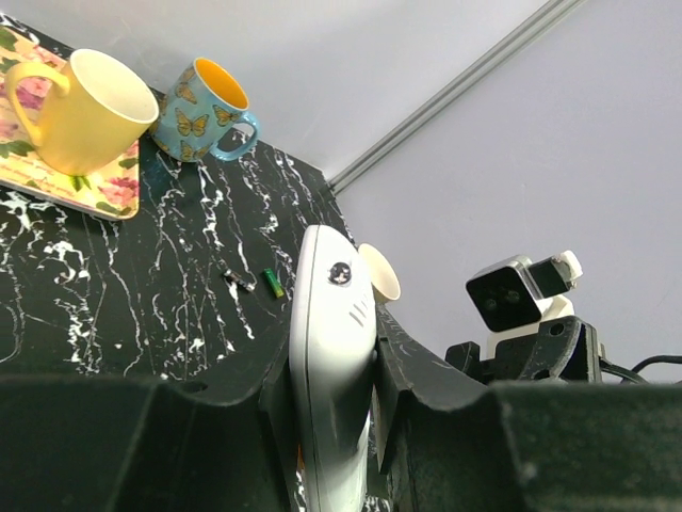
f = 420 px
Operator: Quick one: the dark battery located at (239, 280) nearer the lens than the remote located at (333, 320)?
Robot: No.
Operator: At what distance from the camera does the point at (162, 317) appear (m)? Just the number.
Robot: 0.413
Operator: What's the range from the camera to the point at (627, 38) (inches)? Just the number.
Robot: 28.3
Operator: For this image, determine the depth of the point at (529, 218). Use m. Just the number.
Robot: 0.767
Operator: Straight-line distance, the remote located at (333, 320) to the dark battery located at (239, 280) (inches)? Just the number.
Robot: 17.9
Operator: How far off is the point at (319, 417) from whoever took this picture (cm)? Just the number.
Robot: 8.9
